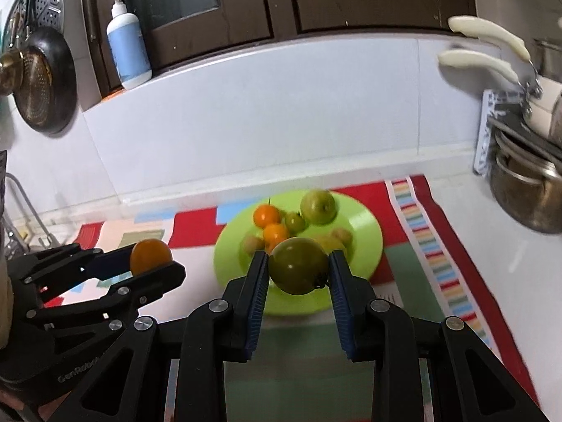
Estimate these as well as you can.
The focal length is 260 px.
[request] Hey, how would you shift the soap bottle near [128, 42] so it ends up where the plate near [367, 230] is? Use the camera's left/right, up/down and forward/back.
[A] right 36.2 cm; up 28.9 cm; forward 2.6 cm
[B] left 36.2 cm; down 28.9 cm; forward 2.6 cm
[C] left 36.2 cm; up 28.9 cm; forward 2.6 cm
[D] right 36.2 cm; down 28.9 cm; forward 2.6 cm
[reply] [D]
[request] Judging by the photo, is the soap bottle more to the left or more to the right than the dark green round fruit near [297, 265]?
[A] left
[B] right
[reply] [A]
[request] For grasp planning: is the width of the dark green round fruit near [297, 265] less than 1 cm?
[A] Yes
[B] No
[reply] [B]
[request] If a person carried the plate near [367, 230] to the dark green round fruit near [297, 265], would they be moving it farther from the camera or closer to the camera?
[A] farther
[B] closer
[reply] [B]
